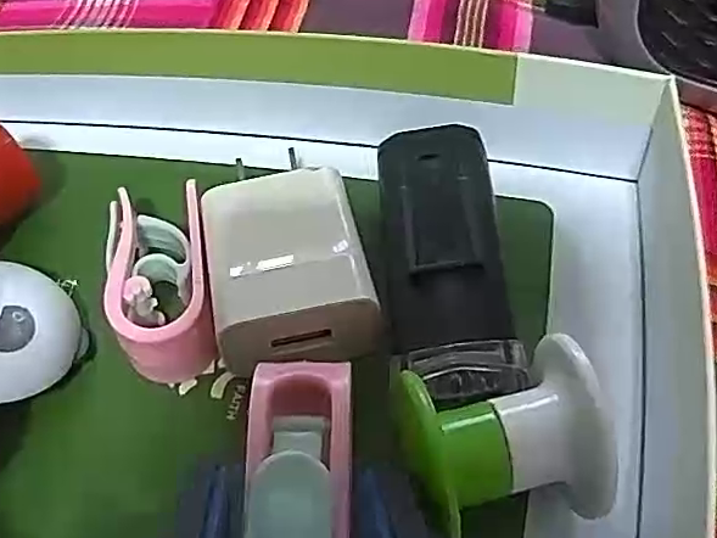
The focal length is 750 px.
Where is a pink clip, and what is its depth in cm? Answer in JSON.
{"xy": [168, 351], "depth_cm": 14.9}
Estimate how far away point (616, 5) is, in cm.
18.3
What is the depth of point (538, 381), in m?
0.126
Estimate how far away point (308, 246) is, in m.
0.152
